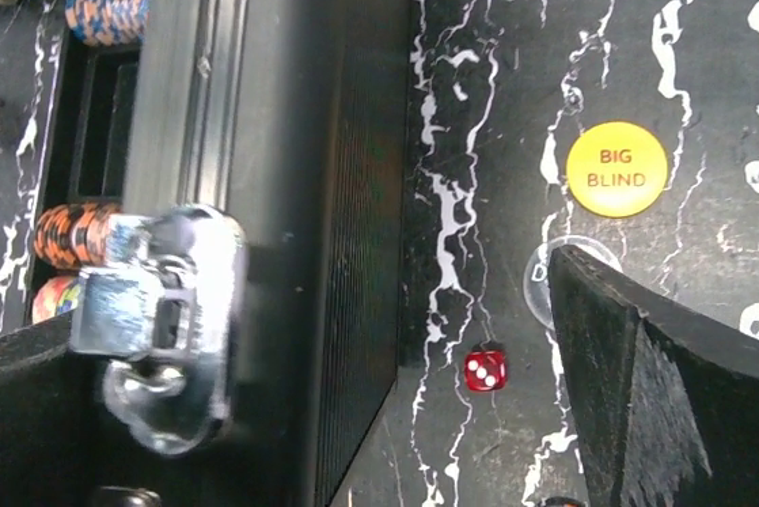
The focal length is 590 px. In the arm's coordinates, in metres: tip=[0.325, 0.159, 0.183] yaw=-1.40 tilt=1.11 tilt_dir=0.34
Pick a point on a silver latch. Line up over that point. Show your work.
Silver latch: pixel (155, 316)
Spot straight below the gripper: (391, 256)
Offset right in the image ≈ -0.003 m
Offset up in the image ≈ -0.014 m
Image right, in the arm's axes = (cos(yaw), sin(yaw)) = (cos(-1.40), sin(-1.40)) = (0.170, -0.985)
Image up, in the arm's axes = (-sin(yaw), cos(yaw)) = (0.985, 0.170)
Move = offset right × image right + offset up × image up = -0.003 × (0.170, -0.985) + (-0.014) × (0.985, 0.170) = (-0.014, 0.001) m
Target = tip + move = (0.325, 0.159) + (-0.014, 0.001) = (0.311, 0.160) m
Length of the move = √((-0.014)² + 0.001²) = 0.014 m
Lined up before moving (within 0.02 m)? 0.014 < 0.02, so yes
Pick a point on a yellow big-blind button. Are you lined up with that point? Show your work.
Yellow big-blind button: pixel (618, 159)
Spot straight below the gripper: (391, 256)
Offset right in the image ≈ 0.060 m
Offset up in the image ≈ 0.062 m
Image right, in the arm's axes = (cos(yaw), sin(yaw)) = (cos(-1.40), sin(-1.40)) = (0.170, -0.985)
Image up, in the arm's axes = (-sin(yaw), cos(yaw)) = (0.985, 0.170)
Move = offset right × image right + offset up × image up = 0.060 × (0.170, -0.985) + 0.062 × (0.985, 0.170) = (0.071, -0.049) m
Target = tip + move = (0.325, 0.159) + (0.071, -0.049) = (0.396, 0.110) m
Length of the move = √(0.071² + (-0.049)²) = 0.086 m
Lined up (within 0.02 m)? 0.086 ≥ 0.02, so no
